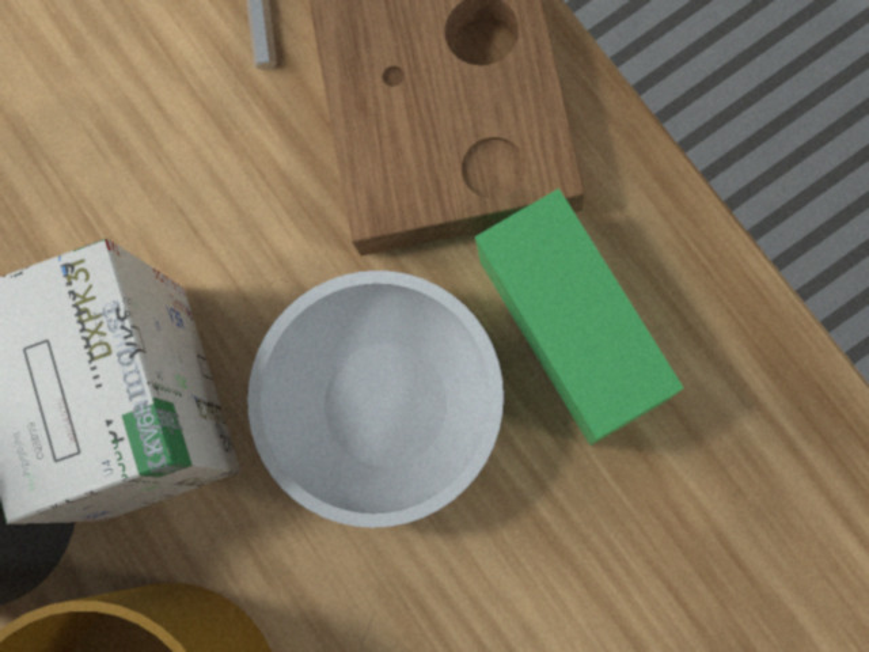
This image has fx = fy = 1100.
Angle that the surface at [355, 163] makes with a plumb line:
90°
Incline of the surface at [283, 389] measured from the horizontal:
60°
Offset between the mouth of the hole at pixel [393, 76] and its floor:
3 millimeters
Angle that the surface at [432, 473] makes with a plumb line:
45°
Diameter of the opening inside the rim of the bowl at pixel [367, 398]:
82 millimeters
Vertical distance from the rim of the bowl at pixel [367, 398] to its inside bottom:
30 millimeters
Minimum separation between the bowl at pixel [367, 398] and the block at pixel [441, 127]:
16 millimeters
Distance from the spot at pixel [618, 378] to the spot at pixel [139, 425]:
160 millimeters
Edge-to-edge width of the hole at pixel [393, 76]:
8 millimeters
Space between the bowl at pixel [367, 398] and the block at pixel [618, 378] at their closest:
14 millimeters
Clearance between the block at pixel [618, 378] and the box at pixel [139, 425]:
115 millimeters
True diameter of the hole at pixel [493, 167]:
24 millimeters
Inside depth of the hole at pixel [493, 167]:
3 millimeters
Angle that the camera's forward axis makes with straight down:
11°
